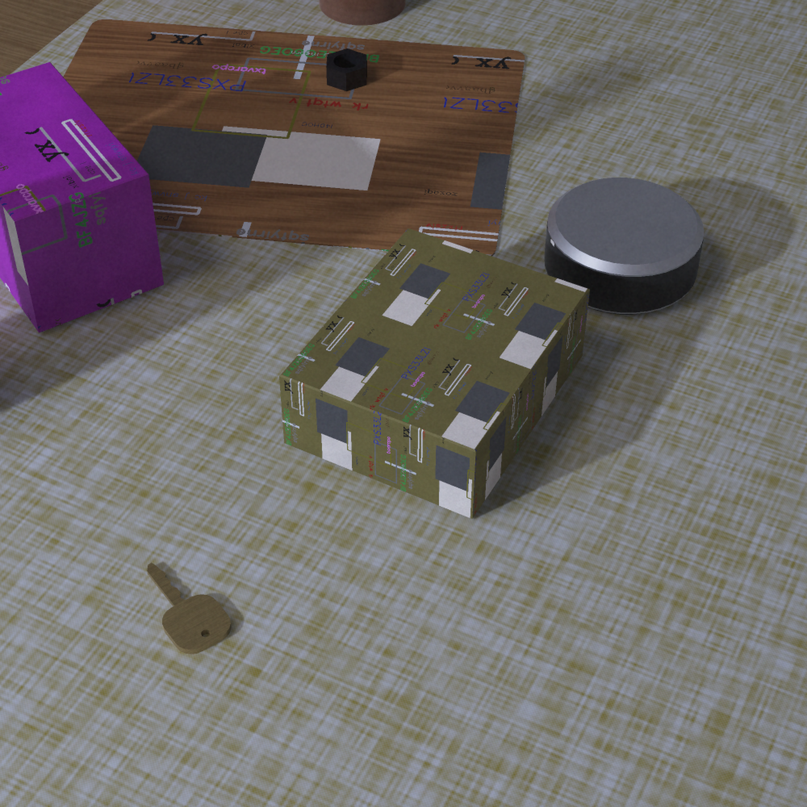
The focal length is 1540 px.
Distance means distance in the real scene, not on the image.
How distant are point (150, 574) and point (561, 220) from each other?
300 mm

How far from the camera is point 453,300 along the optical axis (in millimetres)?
769

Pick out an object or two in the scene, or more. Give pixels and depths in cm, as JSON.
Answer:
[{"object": "nut", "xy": [346, 69], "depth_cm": 97.8}]

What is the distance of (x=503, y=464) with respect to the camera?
2.441ft

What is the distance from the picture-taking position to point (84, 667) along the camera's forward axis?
2.188 feet

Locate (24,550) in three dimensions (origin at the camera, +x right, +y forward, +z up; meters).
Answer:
(-0.176, 0.714, -0.068)

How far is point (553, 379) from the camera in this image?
0.772 m

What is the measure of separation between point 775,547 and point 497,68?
1.381 ft

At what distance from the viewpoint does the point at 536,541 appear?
2.358 ft

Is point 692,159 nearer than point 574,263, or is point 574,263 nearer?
point 574,263

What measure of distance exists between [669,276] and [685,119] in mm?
191

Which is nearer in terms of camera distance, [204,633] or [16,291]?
[204,633]

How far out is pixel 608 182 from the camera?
86.0 cm

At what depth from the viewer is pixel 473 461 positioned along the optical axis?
700 millimetres

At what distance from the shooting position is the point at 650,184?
0.859 m

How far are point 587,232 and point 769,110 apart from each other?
0.714 feet

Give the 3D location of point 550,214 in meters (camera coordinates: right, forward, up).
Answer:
(0.081, 0.844, 0.104)

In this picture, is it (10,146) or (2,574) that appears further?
(10,146)
